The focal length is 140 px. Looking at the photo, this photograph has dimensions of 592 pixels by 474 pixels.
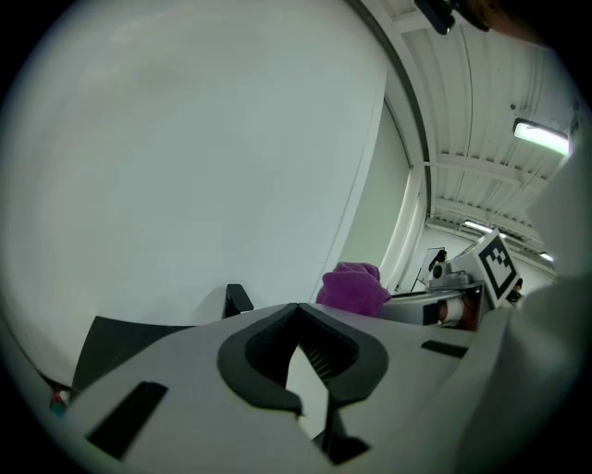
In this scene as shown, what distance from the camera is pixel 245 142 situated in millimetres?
302

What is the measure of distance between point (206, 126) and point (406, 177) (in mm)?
2500

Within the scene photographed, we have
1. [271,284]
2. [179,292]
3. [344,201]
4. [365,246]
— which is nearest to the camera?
[179,292]

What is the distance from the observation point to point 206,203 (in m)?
0.29

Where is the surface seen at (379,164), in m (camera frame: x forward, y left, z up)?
(1.079, -0.758, 0.660)

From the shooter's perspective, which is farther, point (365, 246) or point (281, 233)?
point (365, 246)

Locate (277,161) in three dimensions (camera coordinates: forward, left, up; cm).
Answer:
(36.7, 5.5, 21.4)

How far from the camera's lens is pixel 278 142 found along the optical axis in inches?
13.78

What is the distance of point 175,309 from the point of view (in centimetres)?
30.2

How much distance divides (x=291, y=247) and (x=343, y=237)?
307 mm

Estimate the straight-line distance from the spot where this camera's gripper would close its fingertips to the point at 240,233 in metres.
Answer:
0.31

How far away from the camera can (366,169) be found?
63.6 centimetres

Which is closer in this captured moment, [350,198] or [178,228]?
[178,228]

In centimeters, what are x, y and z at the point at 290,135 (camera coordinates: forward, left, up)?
(36.3, 1.6, 30.2)

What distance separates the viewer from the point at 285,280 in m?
0.52

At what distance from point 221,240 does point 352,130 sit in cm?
67.3

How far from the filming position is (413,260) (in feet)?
12.61

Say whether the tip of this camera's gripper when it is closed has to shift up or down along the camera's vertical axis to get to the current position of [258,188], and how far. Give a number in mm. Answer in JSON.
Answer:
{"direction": "up", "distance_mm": 185}

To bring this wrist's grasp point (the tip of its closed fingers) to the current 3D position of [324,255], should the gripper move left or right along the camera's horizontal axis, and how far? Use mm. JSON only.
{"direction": "right", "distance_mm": 117}

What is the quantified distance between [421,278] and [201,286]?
5.73 meters

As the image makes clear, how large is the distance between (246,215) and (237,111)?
0.27m

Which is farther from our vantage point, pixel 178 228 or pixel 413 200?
pixel 413 200

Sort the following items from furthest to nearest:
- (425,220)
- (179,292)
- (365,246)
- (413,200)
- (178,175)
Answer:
(425,220) > (413,200) > (365,246) > (179,292) > (178,175)

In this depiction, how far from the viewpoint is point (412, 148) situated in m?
1.43

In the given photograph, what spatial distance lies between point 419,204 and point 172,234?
3749mm

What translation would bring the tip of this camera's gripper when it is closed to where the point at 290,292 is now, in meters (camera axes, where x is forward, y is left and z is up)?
(0.449, 0.031, -0.179)

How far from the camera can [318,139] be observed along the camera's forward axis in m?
0.42
